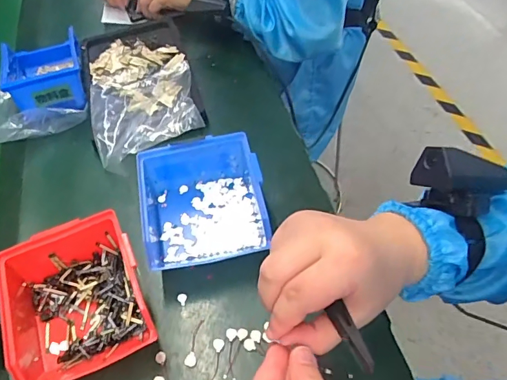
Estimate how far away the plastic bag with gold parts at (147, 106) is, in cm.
58.7
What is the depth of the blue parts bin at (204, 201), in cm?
44.9
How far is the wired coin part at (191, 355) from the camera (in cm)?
39.2
